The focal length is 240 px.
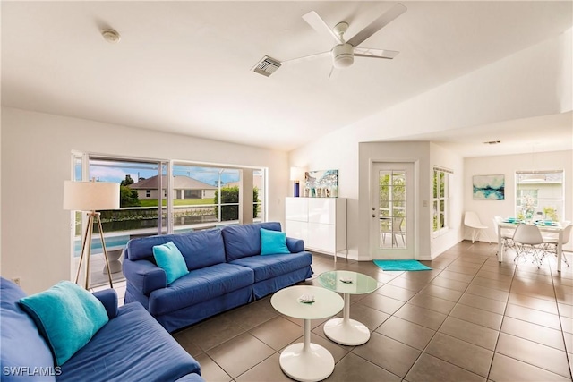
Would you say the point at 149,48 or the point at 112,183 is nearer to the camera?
the point at 149,48

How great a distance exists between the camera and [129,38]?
2.07 m

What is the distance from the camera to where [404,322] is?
262 cm

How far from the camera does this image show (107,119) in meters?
3.39

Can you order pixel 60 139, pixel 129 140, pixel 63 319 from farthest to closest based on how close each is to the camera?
pixel 129 140, pixel 60 139, pixel 63 319

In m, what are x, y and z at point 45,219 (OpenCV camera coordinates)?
(-3.00, 0.36, 3.03)

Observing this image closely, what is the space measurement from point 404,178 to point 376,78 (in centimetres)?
244

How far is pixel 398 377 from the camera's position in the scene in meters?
1.85

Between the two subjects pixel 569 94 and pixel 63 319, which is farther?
pixel 569 94

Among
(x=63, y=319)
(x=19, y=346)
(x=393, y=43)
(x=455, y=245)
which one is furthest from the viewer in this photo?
(x=455, y=245)

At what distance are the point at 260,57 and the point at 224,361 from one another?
9.56ft

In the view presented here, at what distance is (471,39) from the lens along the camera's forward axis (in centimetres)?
274

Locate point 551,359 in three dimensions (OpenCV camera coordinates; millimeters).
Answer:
(2257, 1431, 2070)

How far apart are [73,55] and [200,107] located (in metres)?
1.45

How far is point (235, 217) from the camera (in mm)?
6504

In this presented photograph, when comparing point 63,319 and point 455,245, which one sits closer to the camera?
point 63,319

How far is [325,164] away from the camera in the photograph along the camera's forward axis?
5.62 m

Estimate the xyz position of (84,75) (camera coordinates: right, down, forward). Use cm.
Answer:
(-204, -117, 246)

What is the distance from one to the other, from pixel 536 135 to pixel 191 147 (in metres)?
6.02

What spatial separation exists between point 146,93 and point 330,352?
11.2 feet

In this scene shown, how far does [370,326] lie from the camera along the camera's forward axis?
254 centimetres

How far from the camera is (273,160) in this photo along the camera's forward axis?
6074 mm

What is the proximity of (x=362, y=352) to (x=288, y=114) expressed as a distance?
3.44 metres
